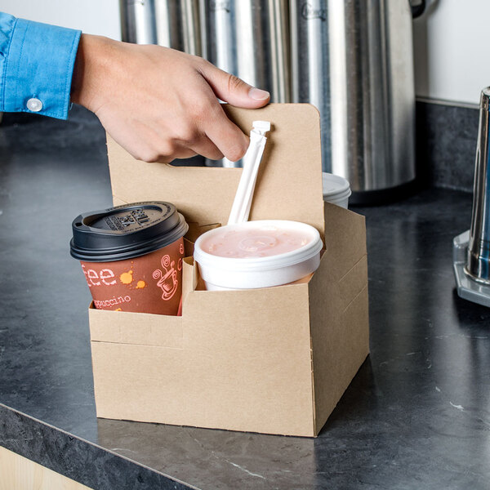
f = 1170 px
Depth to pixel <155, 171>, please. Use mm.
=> 966 millimetres
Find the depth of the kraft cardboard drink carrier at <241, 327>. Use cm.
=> 86.6 centimetres
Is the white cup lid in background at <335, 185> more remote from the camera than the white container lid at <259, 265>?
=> Yes
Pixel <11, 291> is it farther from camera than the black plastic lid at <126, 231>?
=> Yes
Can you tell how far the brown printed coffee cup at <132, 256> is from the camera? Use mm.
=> 888 millimetres
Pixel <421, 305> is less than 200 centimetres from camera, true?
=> Yes
